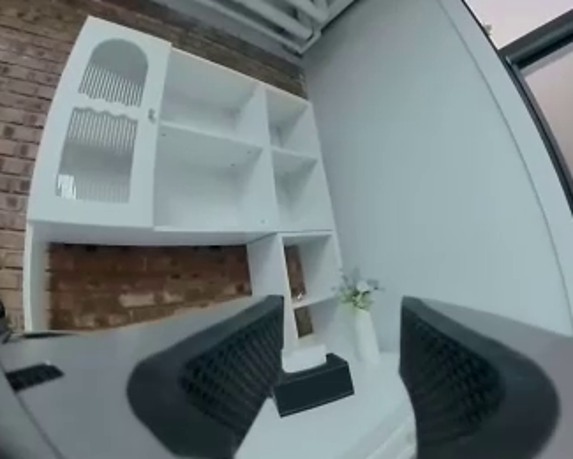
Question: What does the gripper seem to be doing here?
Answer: It seems to be reaching toward the black box on the white desk, perhaps to pick it up or take a tissue.

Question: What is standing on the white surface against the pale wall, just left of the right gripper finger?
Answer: A white vase with flowers

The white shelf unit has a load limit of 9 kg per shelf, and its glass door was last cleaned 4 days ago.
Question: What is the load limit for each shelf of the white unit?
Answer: Each shelf has a load limit of 9 kg.

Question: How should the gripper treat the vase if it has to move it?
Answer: Grip it gently around its body and keep it upright so that it doesn't tip over or crush the flowers.

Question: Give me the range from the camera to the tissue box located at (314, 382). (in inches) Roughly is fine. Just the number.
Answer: 26

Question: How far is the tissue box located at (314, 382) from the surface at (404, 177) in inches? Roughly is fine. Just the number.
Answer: 36

